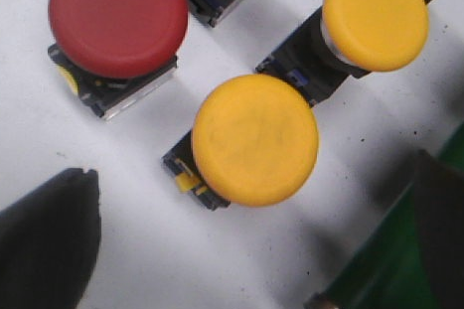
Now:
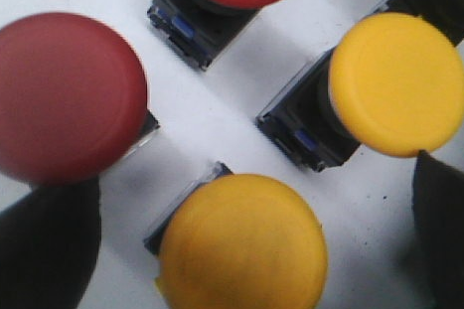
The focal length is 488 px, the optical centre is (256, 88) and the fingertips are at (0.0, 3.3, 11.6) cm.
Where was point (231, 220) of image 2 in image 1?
[248, 104]
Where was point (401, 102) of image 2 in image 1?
[378, 27]
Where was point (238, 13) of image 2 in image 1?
out of view
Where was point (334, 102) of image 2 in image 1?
[325, 29]
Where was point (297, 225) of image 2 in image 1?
[297, 111]
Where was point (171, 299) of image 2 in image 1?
[203, 157]
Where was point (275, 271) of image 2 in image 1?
[280, 144]
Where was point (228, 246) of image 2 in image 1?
[245, 122]
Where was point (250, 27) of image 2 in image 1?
out of view
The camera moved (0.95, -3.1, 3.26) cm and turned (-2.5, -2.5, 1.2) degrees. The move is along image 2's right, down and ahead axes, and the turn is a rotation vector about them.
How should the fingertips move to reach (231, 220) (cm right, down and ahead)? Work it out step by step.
Match in image 1: (248, 104)
Lens distortion: small
Corrected for the turn = (248, 104) rotated by (2.5, 2.5, -1.2) degrees = (269, 83)
Shift in y = 83 − 220 = -137 px
Pixels from centre = 83 − 88 = -5 px
Depth = (focal length × move down − pixels from centre × move ahead) / shift = (488 × (-3.1) − (-5) × 3.26) / (-137) = (-1512.8 − (-16.3)) / (-137) = -1496.5 / (-137) = 10.9 cm
Right of the camera = (x − centre x) × depth / focal length = (231 − 256) × 10.9 / 488 = -0.6 cm
Down from the camera = (y − centre y) × depth / focal length = (220 − 88) × 10.9 / 488 = 2.9 cm
Offset = (right, down, depth) − fingertips = (-0.6, 2.9, 10.9) − (0.0, 3.3, 11.6) = (-0.6, -0.4, -0.7) cm
Would the fingertips close on that exact spot? yes
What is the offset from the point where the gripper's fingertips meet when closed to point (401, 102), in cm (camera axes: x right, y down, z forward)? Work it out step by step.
Match in image 1: (378, 27)
Lens distortion: small
Corrected for the turn = (378, 27) rotated by (2.5, 2.5, -1.2) degrees = (400, 2)
Shift in y = 2 − 102 = -100 px
Pixels from centre = 2 − 88 = -86 px
Depth = (focal length × move down − pixels from centre × move ahead) / shift = (488 × (-3.1) − (-86) × 3.26) / (-100) = (-1512.8 − (-280.36)) / (-100) = -1232.44 / (-100) = 12.3 cm
Right of the camera = (x − centre x) × depth / focal length = (401 − 256) × 12.3 / 488 = 3.7 cm
Down from the camera = (y − centre y) × depth / focal length = (102 − 88) × 12.3 / 488 = 0.4 cm
Offset = (right, down, depth) − fingertips = (3.7, 0.4, 12.3) − (0.0, 3.3, 11.6) = (3.7, -2.9, 0.7) cm
Would the fingertips close on that exact spot? no
